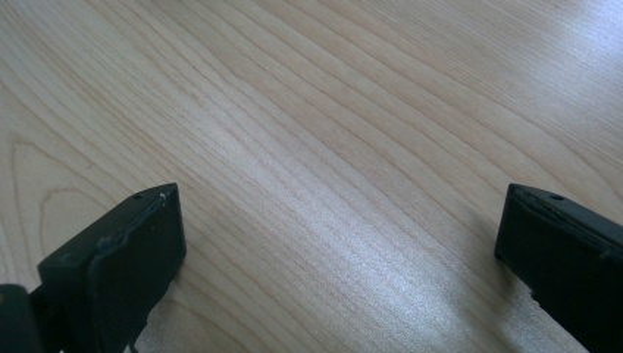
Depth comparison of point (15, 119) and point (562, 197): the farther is point (15, 119).
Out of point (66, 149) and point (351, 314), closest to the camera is point (351, 314).
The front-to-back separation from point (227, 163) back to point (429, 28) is 30 millimeters.
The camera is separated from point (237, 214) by 103 millimeters.
